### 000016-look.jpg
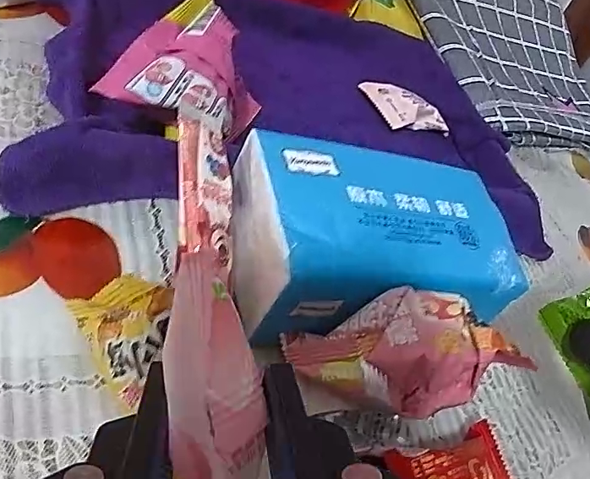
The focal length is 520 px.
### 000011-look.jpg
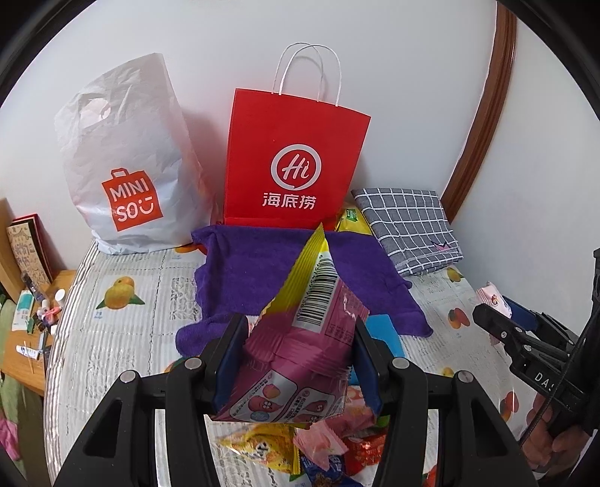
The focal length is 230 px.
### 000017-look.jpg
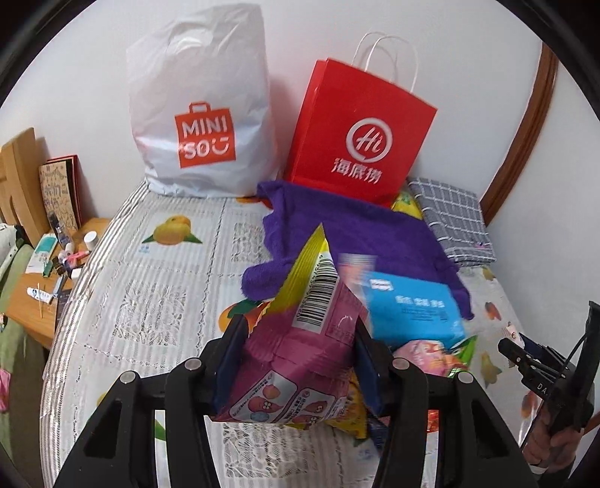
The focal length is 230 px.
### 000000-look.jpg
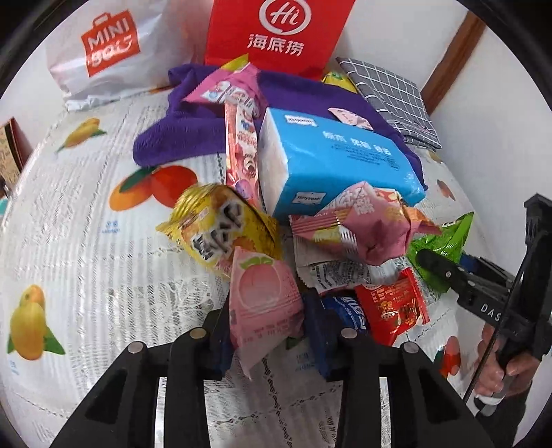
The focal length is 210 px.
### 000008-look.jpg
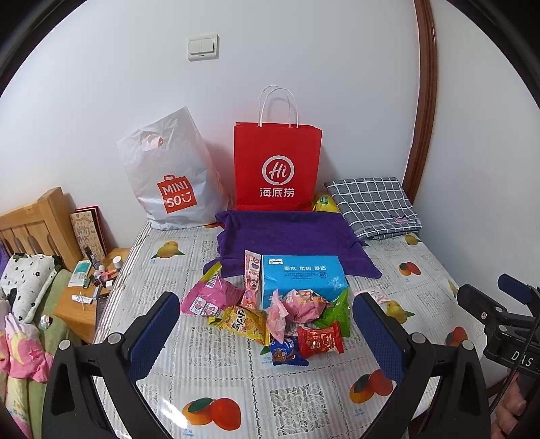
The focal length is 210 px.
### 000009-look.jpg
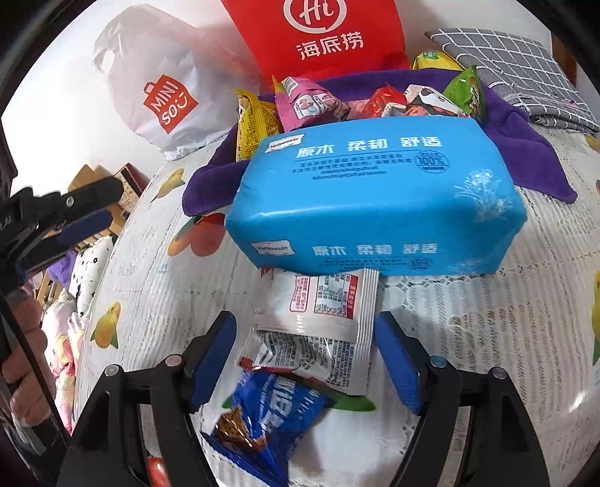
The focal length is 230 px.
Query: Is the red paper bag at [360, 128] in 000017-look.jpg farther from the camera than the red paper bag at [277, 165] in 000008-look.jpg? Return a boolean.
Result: False
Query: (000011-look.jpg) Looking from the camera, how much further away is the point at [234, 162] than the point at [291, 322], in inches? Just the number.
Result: 9.3
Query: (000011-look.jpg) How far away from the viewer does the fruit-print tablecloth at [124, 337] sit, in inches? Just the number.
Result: 9.1
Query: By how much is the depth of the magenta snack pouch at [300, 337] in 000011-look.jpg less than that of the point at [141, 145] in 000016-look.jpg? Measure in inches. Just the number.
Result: 6.1
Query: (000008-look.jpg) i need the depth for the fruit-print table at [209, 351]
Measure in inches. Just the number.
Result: 11.1
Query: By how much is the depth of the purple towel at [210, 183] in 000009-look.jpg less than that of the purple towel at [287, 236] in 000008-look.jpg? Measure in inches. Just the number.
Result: 13.4
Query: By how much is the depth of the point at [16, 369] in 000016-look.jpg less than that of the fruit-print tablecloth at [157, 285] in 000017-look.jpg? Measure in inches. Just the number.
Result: 1.7
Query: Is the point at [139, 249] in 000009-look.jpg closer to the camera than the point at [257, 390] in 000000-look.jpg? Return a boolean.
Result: False
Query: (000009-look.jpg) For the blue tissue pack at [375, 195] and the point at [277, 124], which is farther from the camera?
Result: point at [277, 124]
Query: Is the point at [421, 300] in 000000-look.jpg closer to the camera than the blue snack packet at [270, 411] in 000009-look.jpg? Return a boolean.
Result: False
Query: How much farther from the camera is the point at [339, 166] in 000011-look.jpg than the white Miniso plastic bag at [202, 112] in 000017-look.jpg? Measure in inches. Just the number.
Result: 4.7
